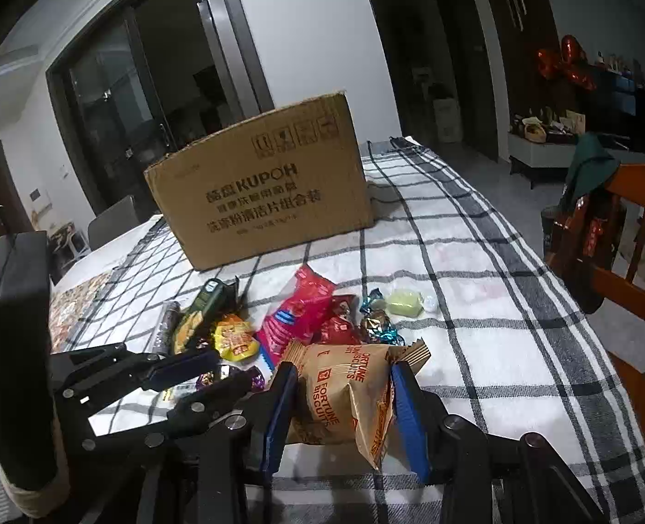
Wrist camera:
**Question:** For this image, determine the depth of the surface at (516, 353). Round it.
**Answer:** 14 centimetres.

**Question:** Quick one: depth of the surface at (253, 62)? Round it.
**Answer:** I'd estimate 115 centimetres.

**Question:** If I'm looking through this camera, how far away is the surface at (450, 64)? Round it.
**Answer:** Approximately 253 centimetres.

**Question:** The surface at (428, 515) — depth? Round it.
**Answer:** The depth is 8 centimetres.

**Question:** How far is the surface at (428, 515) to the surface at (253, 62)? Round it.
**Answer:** approx 162 centimetres

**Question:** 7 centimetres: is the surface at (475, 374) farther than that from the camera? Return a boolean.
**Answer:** true

